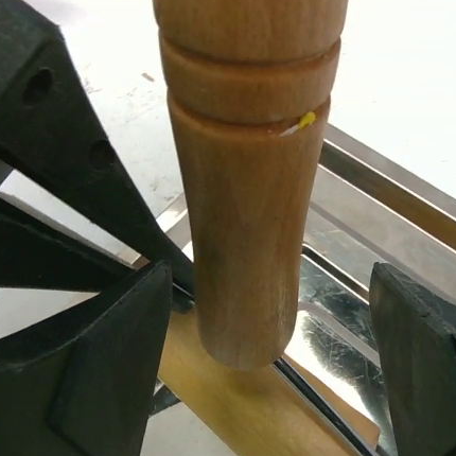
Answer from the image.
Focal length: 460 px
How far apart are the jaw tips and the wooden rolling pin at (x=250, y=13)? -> 9.4 cm.
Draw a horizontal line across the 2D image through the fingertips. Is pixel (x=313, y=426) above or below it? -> Below.
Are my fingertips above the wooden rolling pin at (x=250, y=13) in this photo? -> No.
